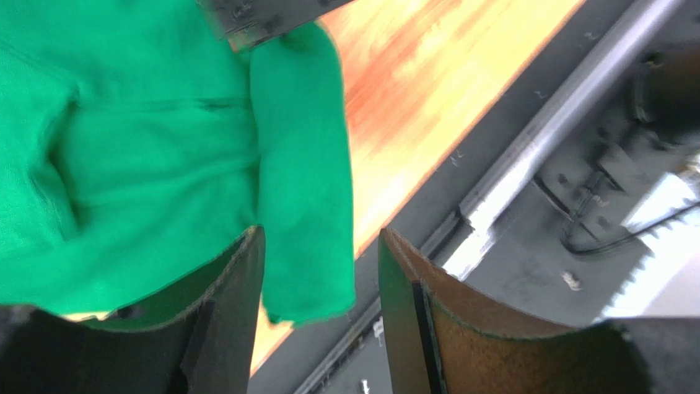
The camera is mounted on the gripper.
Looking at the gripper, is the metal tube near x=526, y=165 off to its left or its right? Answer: right
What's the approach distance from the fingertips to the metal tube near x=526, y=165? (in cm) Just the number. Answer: 9.3
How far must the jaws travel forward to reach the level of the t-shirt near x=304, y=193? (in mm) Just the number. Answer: 45
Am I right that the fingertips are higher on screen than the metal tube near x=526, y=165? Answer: no
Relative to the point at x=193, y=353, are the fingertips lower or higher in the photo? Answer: higher
